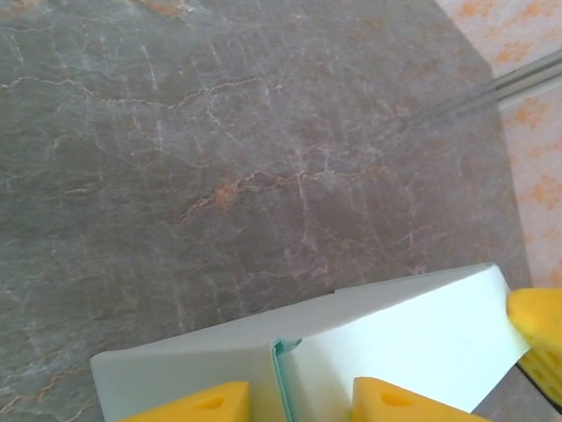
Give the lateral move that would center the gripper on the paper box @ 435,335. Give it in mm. 45 mm to the right
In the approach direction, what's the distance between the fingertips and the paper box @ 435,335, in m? roughly 0.041 m
